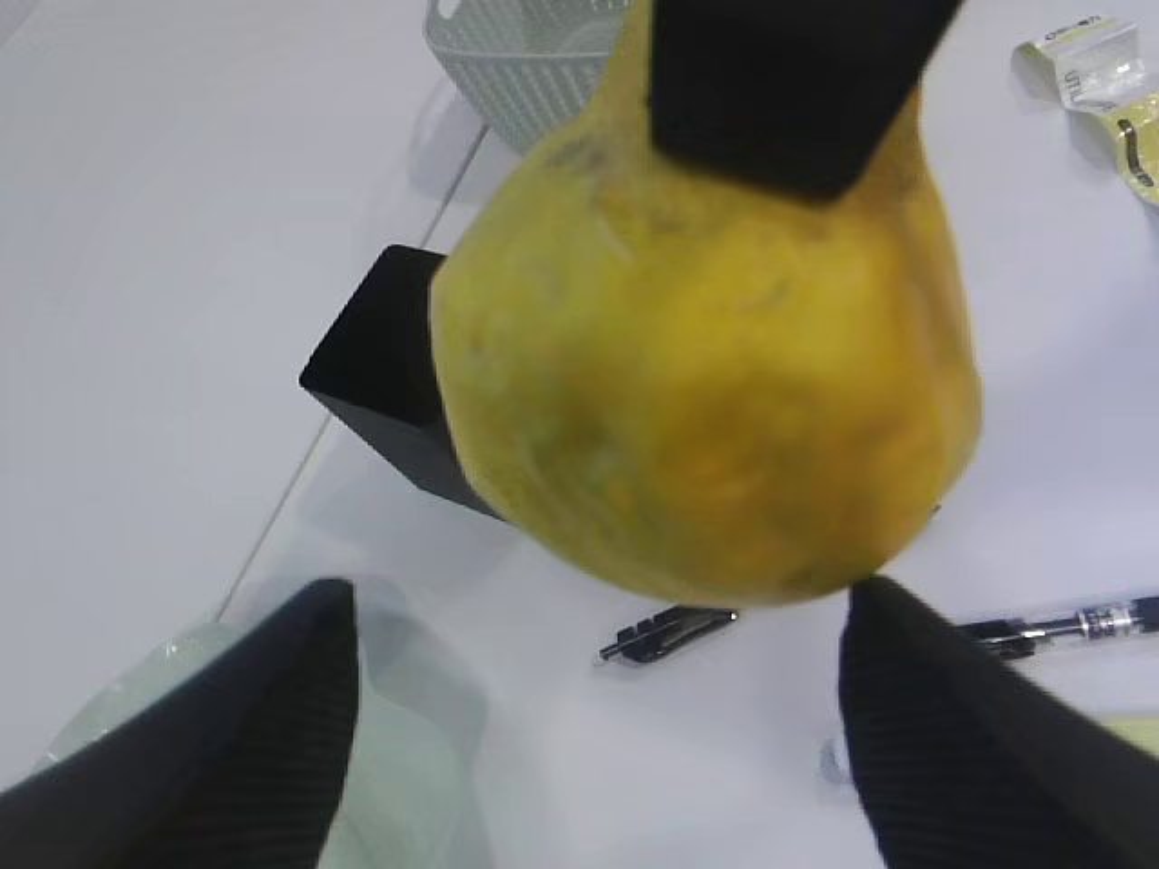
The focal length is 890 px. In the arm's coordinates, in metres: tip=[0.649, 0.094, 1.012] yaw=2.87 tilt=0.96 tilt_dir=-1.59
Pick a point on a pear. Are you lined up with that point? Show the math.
Pear: at (708, 364)
Going straight down, the gripper lands at: (818, 838)
Gap right in the image ≈ 0.026 m, ignoring height (the point only appears left of the landing spot because of the viewpoint)
Gap up in the image ≈ 0.010 m
Image right, in the arm's axes = (cos(yaw), sin(yaw)) = (cos(2.87), sin(2.87)) = (-0.963, 0.268)
Image up, in the arm's axes = (-sin(yaw), cos(yaw)) = (-0.268, -0.963)
Move = gap right * image right + gap up * image up = 0.026 * (-0.963, 0.268) + 0.010 * (-0.268, -0.963) = (-0.028, -0.003) m
Target = tip + move = (0.649, 0.094) + (-0.028, -0.003) = (0.621, 0.091) m
Distance to move = sqrt((-0.028)^2 + (-0.003)^2) = 0.028 m
Lined up (within 0.02 m)? 0.028 >= 0.02, so no
